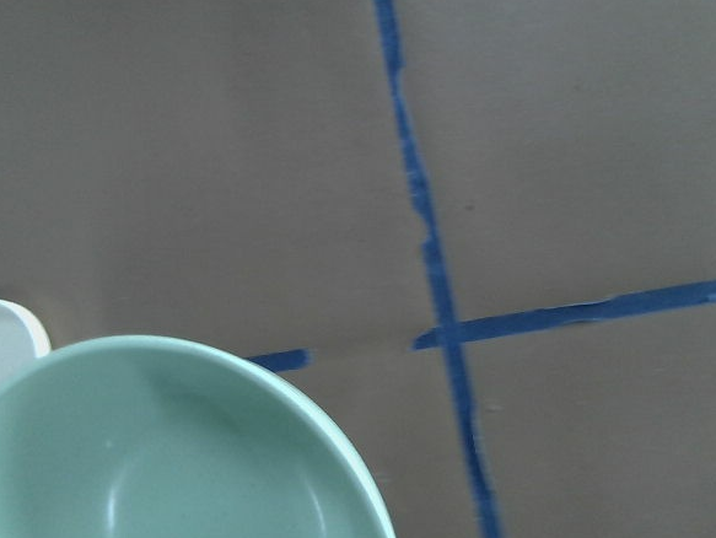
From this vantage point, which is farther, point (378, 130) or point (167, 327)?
point (167, 327)

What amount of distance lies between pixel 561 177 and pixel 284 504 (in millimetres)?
184

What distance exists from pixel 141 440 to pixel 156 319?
0.12m

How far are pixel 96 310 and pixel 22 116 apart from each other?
0.412 feet

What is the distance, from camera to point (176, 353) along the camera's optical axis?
186 millimetres

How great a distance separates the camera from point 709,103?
0.25 m

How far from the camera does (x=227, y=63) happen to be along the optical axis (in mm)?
303

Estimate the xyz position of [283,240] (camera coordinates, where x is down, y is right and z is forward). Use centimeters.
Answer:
(-1.5, -3.9, 29.2)

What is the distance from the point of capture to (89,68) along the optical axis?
1.061ft

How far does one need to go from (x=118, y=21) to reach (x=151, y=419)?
9.40 inches

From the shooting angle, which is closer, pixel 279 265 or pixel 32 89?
pixel 279 265

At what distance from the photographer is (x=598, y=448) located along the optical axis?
10.03 inches

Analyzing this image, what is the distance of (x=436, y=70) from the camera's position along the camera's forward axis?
0.912 feet

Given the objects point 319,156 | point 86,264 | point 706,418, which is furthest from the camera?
point 86,264

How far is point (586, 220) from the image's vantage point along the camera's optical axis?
260 mm

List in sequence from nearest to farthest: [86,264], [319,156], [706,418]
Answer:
[706,418], [319,156], [86,264]

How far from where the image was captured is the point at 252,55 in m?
0.30

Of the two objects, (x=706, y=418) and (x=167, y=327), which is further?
(x=167, y=327)

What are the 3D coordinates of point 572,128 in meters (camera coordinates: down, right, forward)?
(-0.064, 0.098, 0.263)

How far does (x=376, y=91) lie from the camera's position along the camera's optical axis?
284mm

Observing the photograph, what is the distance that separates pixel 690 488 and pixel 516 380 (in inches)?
3.34

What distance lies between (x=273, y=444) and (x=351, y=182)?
14.1 centimetres

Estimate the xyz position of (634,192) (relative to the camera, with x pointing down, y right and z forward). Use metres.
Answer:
(-0.034, 0.123, 0.256)
